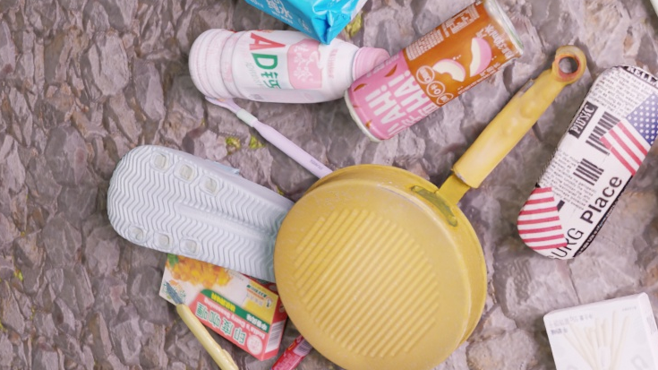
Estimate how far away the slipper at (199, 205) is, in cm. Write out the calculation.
Edges: (108, 183), (278, 230)
Physical span across the line of sight ~ 17.8 cm
Span in the image = sqrt((278 - 108)**2 + (230 - 183)**2) = 176 px
Focal length ~ 820 px
Depth = focal length * physical span / span in the image = 820 * 17.8 / 176 = 82.9 cm
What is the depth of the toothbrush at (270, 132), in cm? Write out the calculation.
Edges: (216, 98), (326, 175)
Physical span across the line of sight ~ 13.3 cm
Span in the image = sqrt((326 - 216)**2 + (175 - 98)**2) = 134 px
Depth = focal length * physical span / span in the image = 820 * 13.3 / 134 = 81.4 cm
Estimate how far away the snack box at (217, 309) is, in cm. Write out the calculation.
Edges: (160, 284), (283, 328)
Physical span across the line of sight ~ 13.7 cm
Span in the image = sqrt((283 - 160)**2 + (328 - 284)**2) = 131 px
Depth = focal length * physical span / span in the image = 820 * 13.7 / 131 = 85.8 cm
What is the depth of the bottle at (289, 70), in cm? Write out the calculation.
Edges: (190, 49), (384, 61)
Physical span across the line of sight ~ 18.2 cm
Span in the image = sqrt((384 - 190)**2 + (61 - 49)**2) = 194 px
Depth = focal length * physical span / span in the image = 820 * 18.2 / 194 = 76.9 cm
